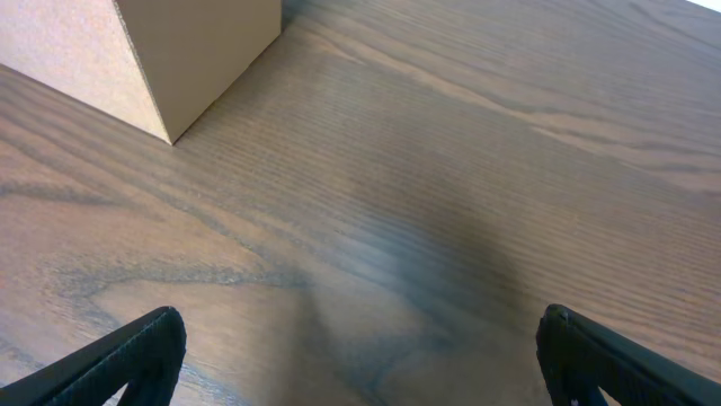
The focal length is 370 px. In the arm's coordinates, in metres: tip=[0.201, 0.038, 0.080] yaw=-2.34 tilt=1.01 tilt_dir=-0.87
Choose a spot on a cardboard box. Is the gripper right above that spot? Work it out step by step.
Cardboard box: pixel (143, 56)
Where the gripper would land: (324, 381)
Error right in the picture ≈ -0.100 m
Error up in the picture ≈ 0.127 m
Picture right, in the arm's axes = (cos(yaw), sin(yaw)) = (cos(-2.34), sin(-2.34)) = (-0.696, -0.718)
Picture up, in the arm's axes = (-sin(yaw), cos(yaw)) = (0.718, -0.696)
Move = error right × picture right + error up × picture up = -0.100 × (-0.696, -0.718) + 0.127 × (0.718, -0.696) = (0.161, -0.017) m
New position = tip + move = (0.201, 0.038) + (0.161, -0.017) = (0.362, 0.021) m
Distance to move = √(0.161² + (-0.017)²) = 0.162 m
Lined up (within 0.02 m)? 0.162 ≥ 0.02, so no
